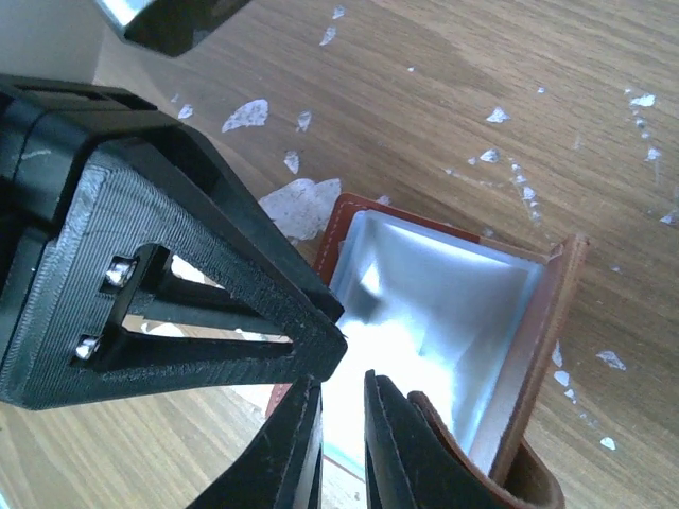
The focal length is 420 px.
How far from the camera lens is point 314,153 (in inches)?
7.19

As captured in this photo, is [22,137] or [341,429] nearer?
[22,137]

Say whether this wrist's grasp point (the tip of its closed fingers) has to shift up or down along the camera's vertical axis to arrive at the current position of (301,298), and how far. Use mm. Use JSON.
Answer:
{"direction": "up", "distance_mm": 22}

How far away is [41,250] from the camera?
82 mm

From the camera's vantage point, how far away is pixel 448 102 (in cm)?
16.1

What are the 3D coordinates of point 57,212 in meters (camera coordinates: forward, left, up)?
(0.081, 0.056, 0.009)

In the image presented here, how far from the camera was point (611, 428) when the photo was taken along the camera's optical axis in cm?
13.2

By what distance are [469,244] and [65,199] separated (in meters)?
0.121

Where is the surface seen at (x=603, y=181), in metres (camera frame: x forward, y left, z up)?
(0.138, -0.088, 0.025)

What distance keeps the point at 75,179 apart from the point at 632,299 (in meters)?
0.158

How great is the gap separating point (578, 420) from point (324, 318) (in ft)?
0.307

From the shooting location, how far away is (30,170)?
7.8cm

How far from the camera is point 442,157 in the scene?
16.0 cm

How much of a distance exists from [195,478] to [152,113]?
165 mm

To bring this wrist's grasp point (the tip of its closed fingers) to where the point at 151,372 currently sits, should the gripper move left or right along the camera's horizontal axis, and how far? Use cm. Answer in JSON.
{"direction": "left", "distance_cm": 4.8}

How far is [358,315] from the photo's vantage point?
166 mm

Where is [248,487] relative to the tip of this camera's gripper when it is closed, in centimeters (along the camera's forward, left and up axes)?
(-4.2, 1.3, 0.3)

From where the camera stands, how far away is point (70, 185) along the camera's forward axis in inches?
3.13

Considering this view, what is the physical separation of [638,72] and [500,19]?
0.052m

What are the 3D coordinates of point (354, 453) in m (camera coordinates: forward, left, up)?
(0.165, -0.005, -0.079)

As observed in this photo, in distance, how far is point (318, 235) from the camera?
17.9cm

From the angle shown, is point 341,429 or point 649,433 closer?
point 649,433

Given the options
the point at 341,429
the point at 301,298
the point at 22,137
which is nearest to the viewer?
the point at 22,137

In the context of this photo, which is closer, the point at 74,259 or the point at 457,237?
the point at 74,259

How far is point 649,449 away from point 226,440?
6.41 inches

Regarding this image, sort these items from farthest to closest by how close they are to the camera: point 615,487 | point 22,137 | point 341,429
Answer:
point 341,429 > point 615,487 > point 22,137

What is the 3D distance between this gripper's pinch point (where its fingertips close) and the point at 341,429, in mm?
82
